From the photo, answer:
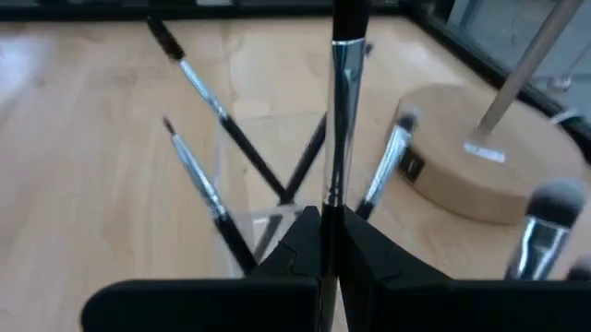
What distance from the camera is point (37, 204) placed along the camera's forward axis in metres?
0.20

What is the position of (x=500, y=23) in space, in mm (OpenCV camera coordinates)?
(1885, -1329, 2715)

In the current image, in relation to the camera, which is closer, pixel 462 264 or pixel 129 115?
pixel 462 264

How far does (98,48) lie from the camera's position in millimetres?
338

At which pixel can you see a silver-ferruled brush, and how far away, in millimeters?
(343, 102), 74 millimeters

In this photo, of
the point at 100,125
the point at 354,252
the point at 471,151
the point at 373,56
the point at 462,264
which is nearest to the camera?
the point at 354,252

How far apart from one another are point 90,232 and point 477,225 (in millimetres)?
258

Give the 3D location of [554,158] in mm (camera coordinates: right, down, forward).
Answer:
(190, -7, 217)

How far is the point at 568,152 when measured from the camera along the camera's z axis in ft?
0.73

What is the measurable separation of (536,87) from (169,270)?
38.7cm

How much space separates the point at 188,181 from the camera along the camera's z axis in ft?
0.72

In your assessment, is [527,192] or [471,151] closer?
[527,192]

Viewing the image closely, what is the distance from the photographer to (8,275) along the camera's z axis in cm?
16.3

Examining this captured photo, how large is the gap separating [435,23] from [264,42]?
261mm

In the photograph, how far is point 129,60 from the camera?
1.072 ft

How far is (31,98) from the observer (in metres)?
0.27

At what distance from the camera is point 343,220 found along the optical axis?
0.291ft

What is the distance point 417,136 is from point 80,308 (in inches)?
9.32
